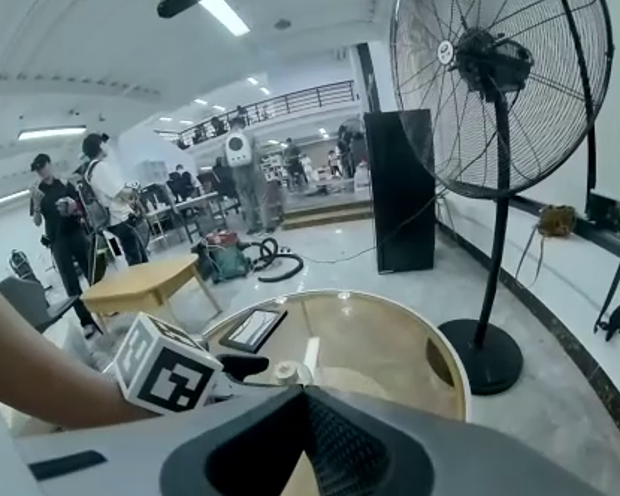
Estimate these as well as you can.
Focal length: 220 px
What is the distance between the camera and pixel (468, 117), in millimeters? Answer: 577mm
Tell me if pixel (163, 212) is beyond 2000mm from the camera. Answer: yes
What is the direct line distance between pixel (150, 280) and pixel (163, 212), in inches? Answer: 157.8in
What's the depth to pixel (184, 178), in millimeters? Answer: 4642mm
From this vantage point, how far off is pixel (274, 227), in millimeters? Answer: 3770mm
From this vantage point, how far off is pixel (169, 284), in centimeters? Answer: 110.6cm
